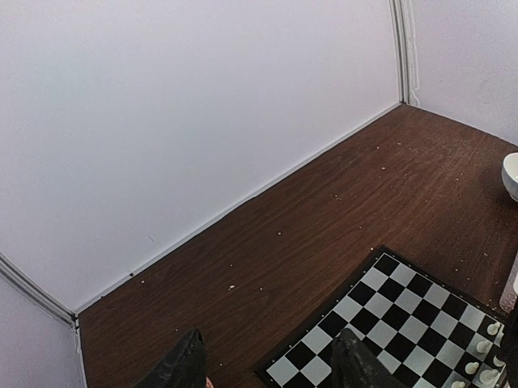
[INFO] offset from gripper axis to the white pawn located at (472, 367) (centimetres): right by 25.6 / down by 19.7
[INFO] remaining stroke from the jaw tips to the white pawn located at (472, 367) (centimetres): 6.4
